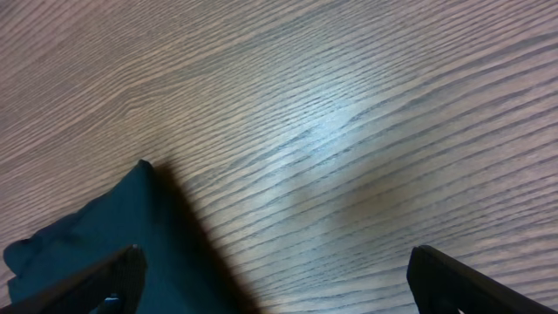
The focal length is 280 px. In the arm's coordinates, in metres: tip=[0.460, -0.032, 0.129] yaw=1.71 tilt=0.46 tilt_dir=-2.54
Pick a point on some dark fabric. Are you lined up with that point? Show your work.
Dark fabric: pixel (132, 216)
Spot straight below the gripper: (314, 197)
Gap right in the picture ≈ -0.132 m
Gap up in the picture ≈ -0.014 m
Picture right, in the arm's axes = (cos(yaw), sin(yaw)) = (cos(1.71), sin(1.71)) = (-0.139, 0.990)
Picture up, in the arm's axes = (-sin(yaw), cos(yaw)) = (-0.990, -0.139)
Move = gap right · picture right + gap up · picture up = -0.132 · (-0.139, 0.990) + (-0.014) · (-0.990, -0.139) = (0.032, -0.129) m
New position = tip + move = (0.460, -0.032) + (0.032, -0.129) = (0.492, -0.161) m
Distance to move = √(0.032² + (-0.129)²) = 0.133 m
Lined up (within 0.02 m)? 0.133 ≥ 0.02, so no
